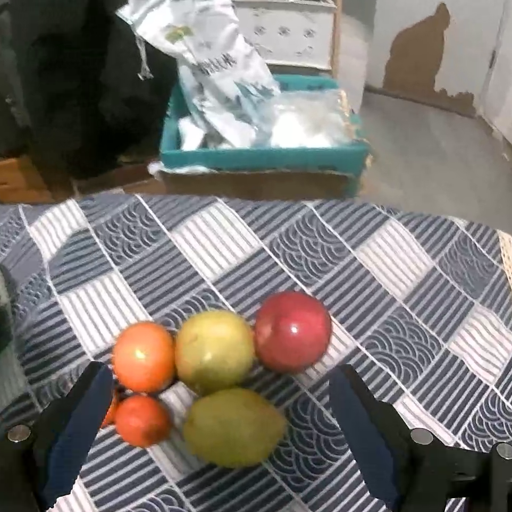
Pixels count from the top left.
> Could you tell me the width of the orange near x=143, y=352?
approximately 52 mm
> Could you tell me the width of the dark red apple near x=291, y=324?
approximately 65 mm
> nearer the camera? the dark red apple near x=291, y=324 or the teal bin near x=347, y=160
the dark red apple
> What depth would a depth sensor at the camera report for the orange near x=143, y=352?
approximately 252 mm
> how far away is the teal bin near x=347, y=160 from the dark red apple near x=291, y=324
approximately 367 mm
